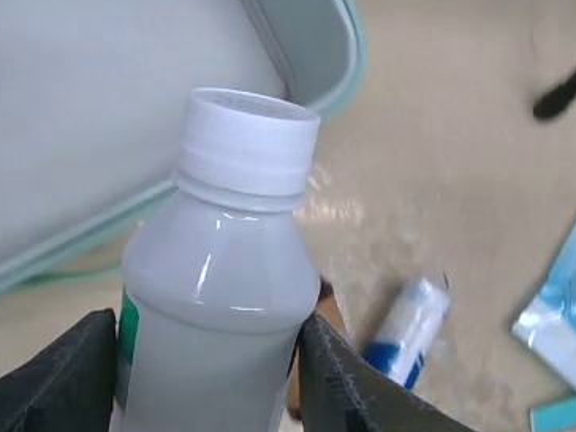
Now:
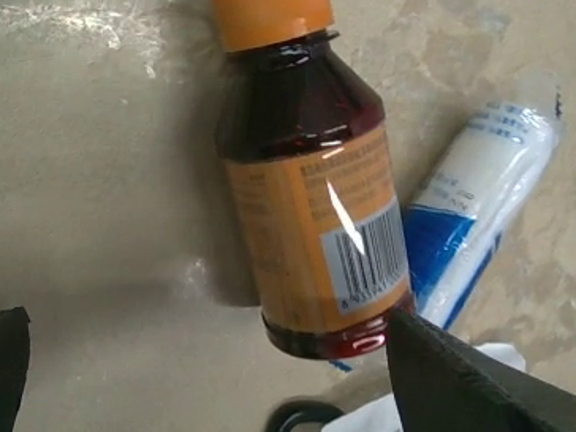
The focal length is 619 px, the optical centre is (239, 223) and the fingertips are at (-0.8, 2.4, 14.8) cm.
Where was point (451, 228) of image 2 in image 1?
[389, 352]
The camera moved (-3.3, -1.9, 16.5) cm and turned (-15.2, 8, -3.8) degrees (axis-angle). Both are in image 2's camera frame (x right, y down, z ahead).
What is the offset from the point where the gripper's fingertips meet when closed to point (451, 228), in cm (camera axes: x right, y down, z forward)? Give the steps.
Match in image 1: (389, 352)
Lens distortion: small
With the camera's turn undone = (389, 352) rotated by (15.2, -8, 3.8) degrees = (294, 191)
Disparity in x = 294 - 451 = -157 px
Pixels from centre = 294 - 239 = 55 px
Depth = (focal length · move right - pixels from centre · move ahead) / disparity = (619 · (-3.3) - 55 · 16.5) / (-157) = (-2042.7 - 907.5) / (-157) = -2950.2 / (-157) = 18.8 cm
Right of the camera = (x - centre x) · depth / focal length = (451 - 239) · 18.8 / 619 = 6.4 cm
Down from the camera = (y - centre y) · depth / focal length = (228 - 223) · 18.8 / 619 = 0.2 cm
Offset = (right, down, depth) - fingertips = (6.4, 0.2, 18.8) - (-0.8, 2.4, 14.8) = (7.2, -2.2, 4.0) cm
Is that point where the fingertips would close? no
